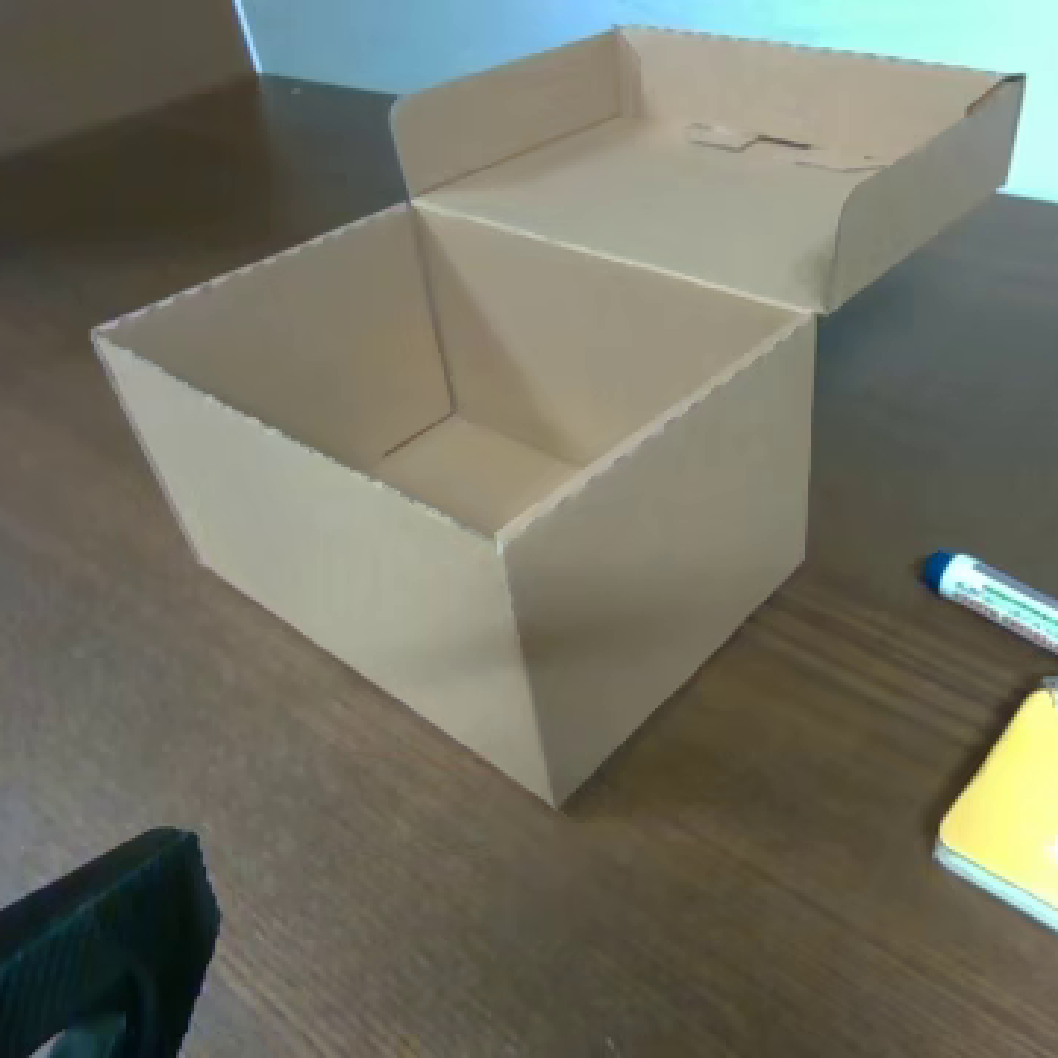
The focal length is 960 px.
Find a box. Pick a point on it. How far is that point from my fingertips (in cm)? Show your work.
Where the fingertips would meet: at (668, 876), depth: about 9.5 cm
Box: at (465, 409), depth: about 43.7 cm
Forward = object depth - fingertip depth = 43.7 - 9.5 = 34.2 cm
Right of the fingertips: about -9.3 cm
Down from the fingertips: about -8.8 cm
Total distance = sqrt(forward^2 + right^2 + down^2) = sqrt(34.2^2 + (-9.3)^2 + (-8.8)^2) = 36.5 cm
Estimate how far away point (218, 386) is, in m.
0.344
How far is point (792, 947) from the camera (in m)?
0.242
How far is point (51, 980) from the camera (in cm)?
7.1
